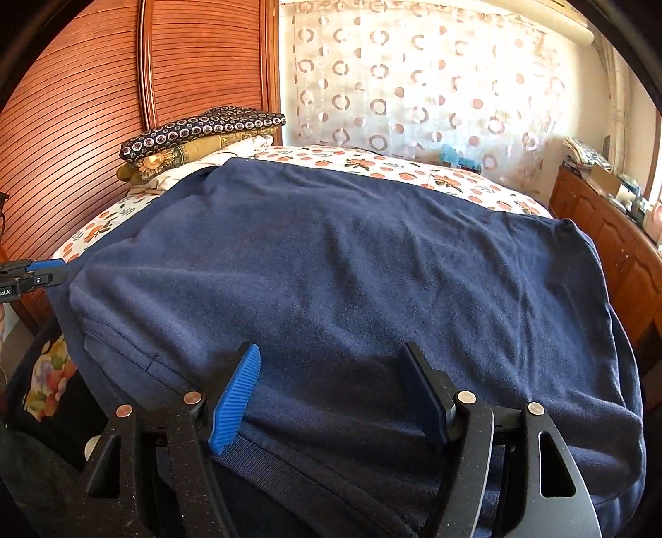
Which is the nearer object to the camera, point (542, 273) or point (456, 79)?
point (542, 273)

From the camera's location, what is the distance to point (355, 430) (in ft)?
0.29

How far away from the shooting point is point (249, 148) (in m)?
0.39

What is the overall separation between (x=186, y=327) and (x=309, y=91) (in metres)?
2.28

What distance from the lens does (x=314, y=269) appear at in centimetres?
15.6

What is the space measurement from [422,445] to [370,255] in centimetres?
11.7

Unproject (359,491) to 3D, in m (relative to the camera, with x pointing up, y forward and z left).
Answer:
(-0.077, 0.070, -0.011)

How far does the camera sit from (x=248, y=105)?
0.97m

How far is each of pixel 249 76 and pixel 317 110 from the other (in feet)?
3.51

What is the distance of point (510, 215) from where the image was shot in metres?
0.21

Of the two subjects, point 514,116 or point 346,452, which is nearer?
point 346,452

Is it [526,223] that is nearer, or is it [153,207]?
[526,223]

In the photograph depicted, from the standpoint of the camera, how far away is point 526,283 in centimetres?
14.5

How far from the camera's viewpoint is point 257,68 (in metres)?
0.91

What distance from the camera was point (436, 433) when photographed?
0.06 metres

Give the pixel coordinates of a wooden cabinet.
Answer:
(612, 236)

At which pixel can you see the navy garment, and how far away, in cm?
[352,269], 15.6 cm

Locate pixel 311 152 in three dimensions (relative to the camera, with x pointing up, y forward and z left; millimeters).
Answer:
(227, 406, 32)
